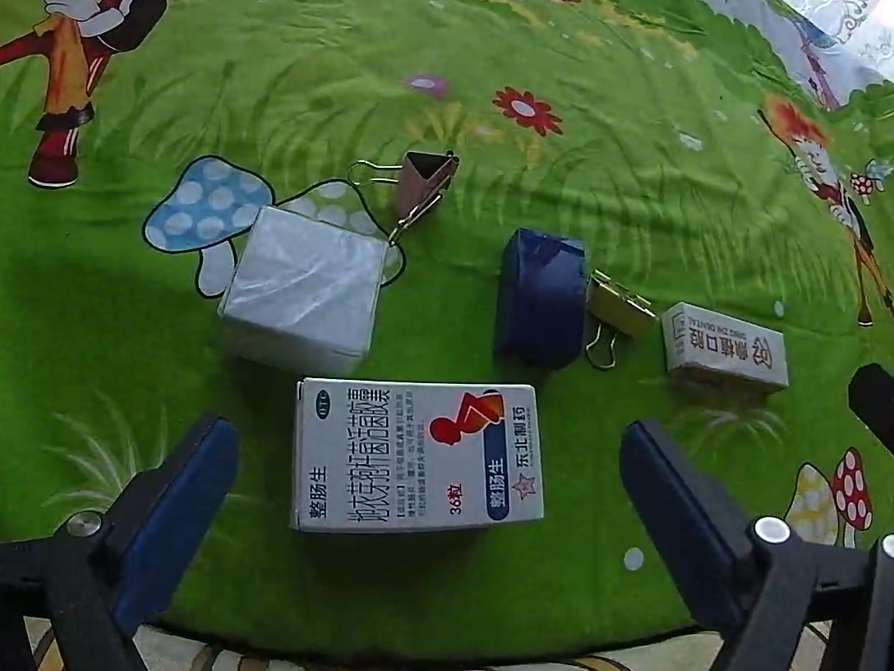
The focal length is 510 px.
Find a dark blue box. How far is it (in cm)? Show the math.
Position in the image: (540, 298)
Edges: (536, 368), (548, 234)
Span in the image = √((548 - 536)² + (368 - 234)²) = 135 px
True span ≈ 5.2 cm
Depth = focal length · true span / span in the image = 510 · 5.2 / 135 = 19.6 cm
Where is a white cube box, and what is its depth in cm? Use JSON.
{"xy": [304, 299], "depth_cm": 14.3}
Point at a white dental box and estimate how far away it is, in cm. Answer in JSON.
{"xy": [723, 355], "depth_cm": 20.2}
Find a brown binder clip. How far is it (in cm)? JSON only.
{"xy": [423, 187], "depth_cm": 18.7}
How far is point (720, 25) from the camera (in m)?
0.422
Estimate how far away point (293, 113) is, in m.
0.222
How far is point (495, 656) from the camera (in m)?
0.140
